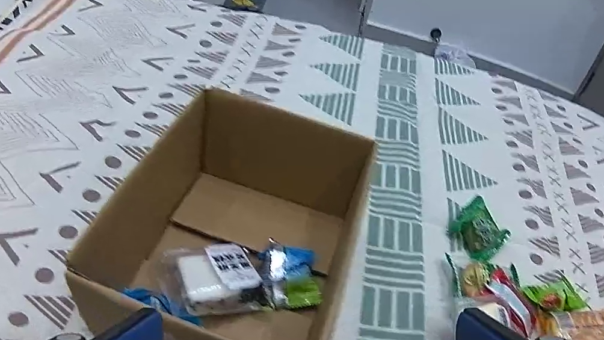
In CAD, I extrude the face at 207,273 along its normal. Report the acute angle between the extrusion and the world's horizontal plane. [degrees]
80
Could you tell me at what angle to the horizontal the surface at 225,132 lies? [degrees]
86
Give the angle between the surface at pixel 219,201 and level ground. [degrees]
3
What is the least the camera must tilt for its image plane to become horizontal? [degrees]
47
